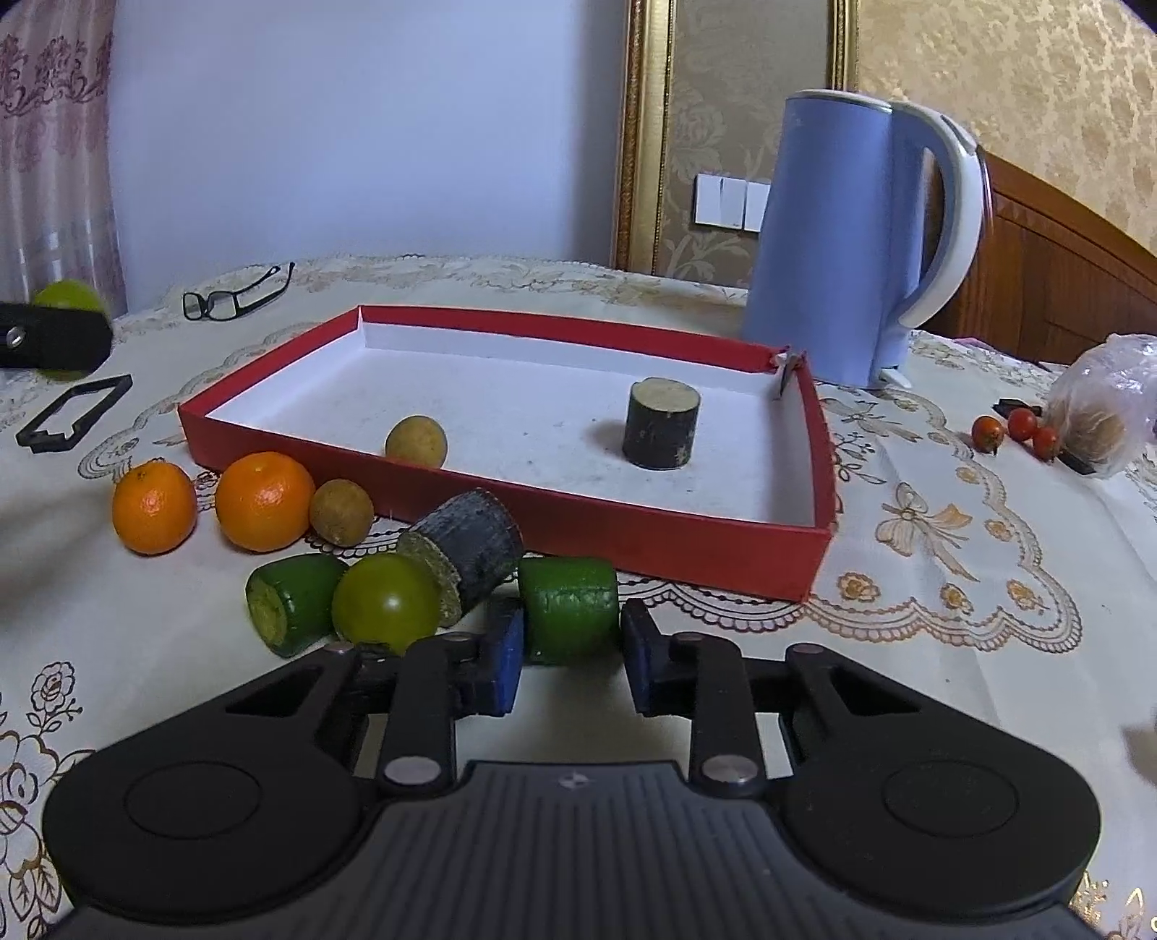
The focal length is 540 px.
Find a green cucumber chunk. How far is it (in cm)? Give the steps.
Location: (568, 595)
Opposite edges: (567, 557), (570, 664)
Size in pixels = sqrt((570 - 567)**2 + (664 - 557)**2) = 107 px
Physical size ~ 2.9 cm
Depth = focal length * physical size / size in pixels = 540 * 2.9 / 107 = 14.6 cm
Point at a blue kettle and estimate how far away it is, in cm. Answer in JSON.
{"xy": [837, 291], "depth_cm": 34.5}
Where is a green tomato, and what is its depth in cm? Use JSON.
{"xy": [387, 599], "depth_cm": 14.6}
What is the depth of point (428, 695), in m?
0.074
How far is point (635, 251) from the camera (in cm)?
85.1
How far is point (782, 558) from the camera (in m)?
0.176
